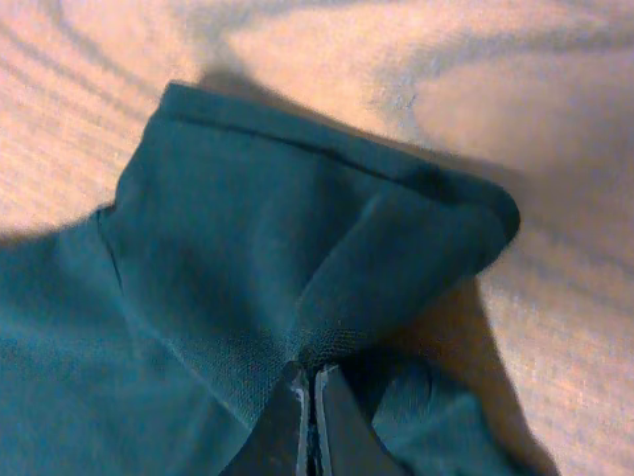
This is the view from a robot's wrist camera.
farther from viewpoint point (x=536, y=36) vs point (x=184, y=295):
point (x=184, y=295)
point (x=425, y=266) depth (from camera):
0.153 m
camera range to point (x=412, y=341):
0.163 m
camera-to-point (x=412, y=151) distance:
0.164 m
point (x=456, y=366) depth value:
0.158 m
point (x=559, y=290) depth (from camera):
0.149 m
